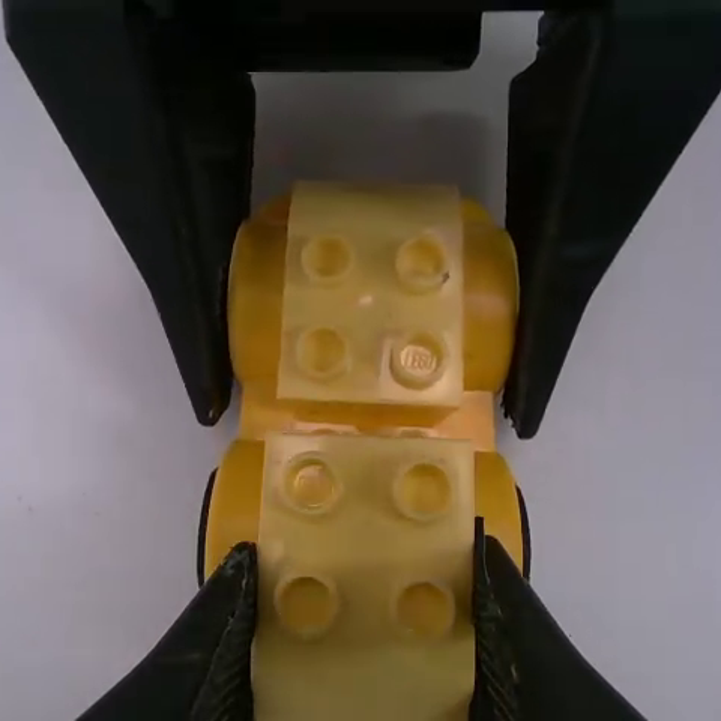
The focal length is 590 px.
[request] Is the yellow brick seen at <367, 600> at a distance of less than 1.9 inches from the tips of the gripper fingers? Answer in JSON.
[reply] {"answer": true}
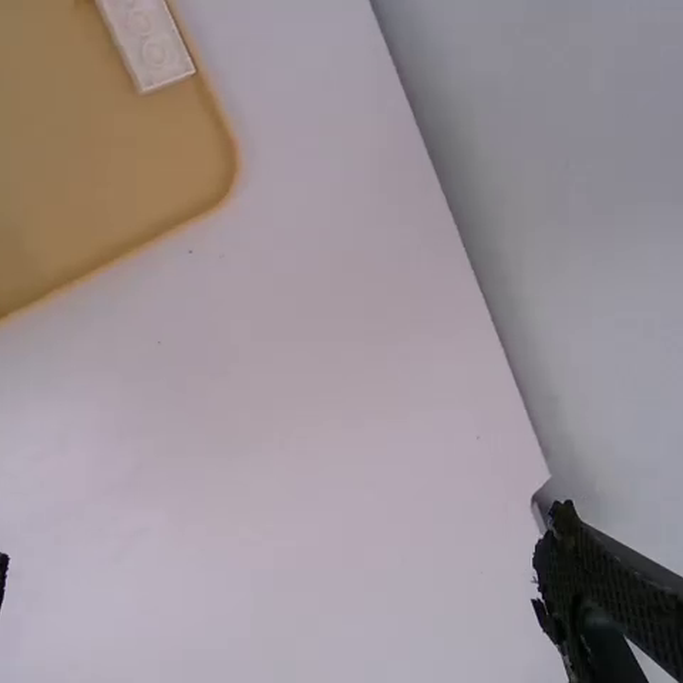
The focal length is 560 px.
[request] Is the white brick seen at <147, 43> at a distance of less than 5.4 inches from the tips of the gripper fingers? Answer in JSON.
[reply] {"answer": false}
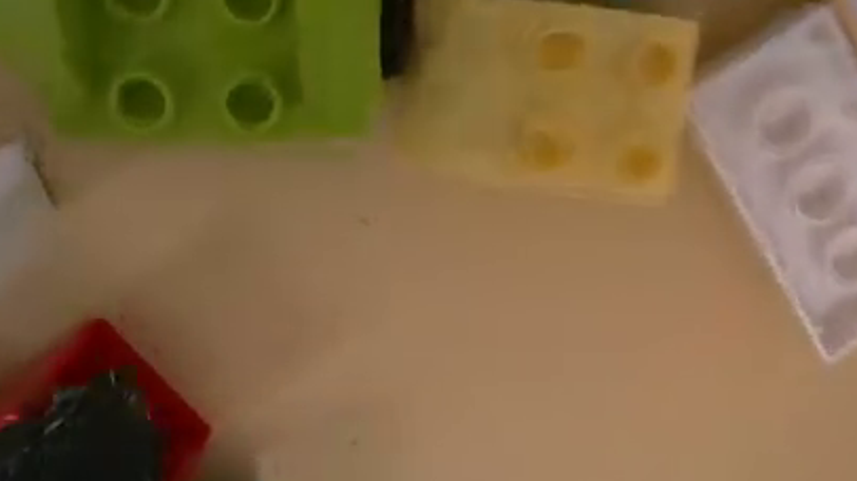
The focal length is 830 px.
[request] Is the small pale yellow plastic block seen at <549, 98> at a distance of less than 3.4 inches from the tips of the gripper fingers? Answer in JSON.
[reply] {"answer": true}
